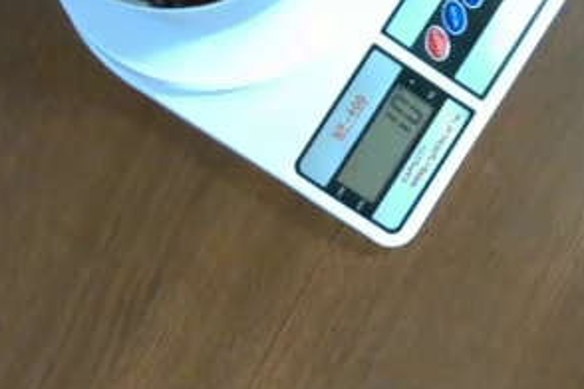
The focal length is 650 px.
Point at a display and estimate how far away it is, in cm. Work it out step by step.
Pixel: (404, 116)
Edge pixels: (353, 192), (417, 96)
Size in pixels = √((417 − 353)² + (192 − 96)²) = 115 px
Real size ≈ 5.2 cm
Distance from the camera = focal length × real size / size in pixels = 650 × 5.2 / 115 = 29.4 cm
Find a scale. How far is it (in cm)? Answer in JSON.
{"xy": [382, 56], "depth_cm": 29.0}
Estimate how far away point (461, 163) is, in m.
0.308
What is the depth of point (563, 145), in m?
0.307
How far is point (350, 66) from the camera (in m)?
0.289
